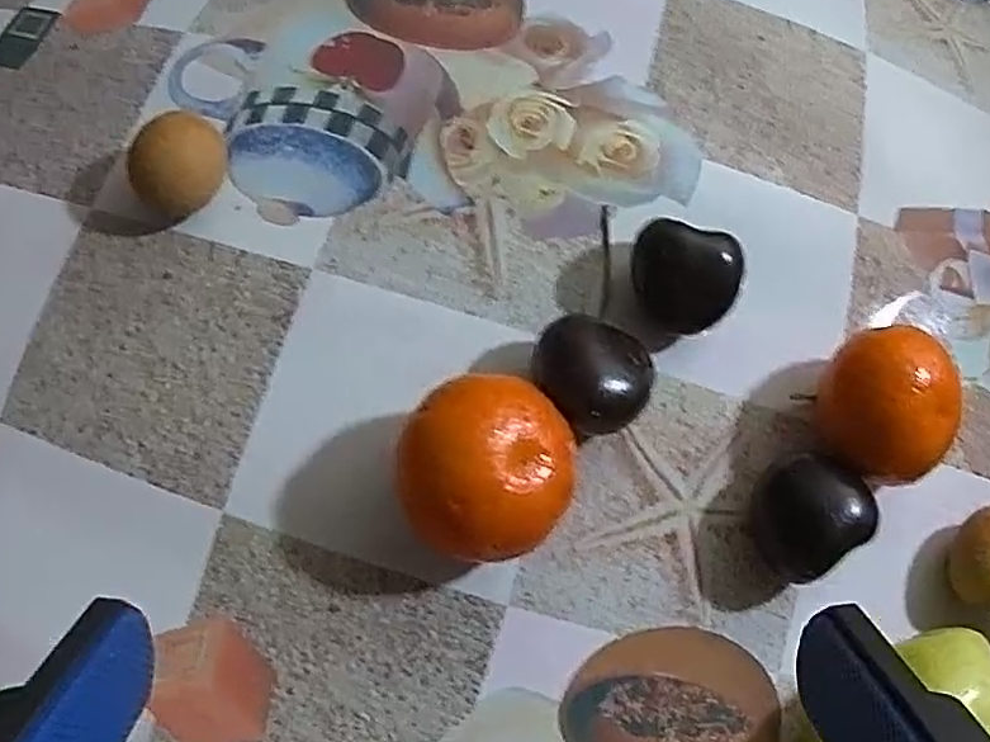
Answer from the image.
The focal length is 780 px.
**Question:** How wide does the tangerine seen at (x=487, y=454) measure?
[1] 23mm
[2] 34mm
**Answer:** 2

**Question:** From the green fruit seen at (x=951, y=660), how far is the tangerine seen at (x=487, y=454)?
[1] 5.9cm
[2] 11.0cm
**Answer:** 2

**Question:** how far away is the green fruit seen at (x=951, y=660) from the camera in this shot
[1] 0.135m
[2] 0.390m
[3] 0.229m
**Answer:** 1

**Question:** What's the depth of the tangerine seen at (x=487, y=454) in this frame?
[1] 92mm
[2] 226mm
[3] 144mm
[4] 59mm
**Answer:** 3

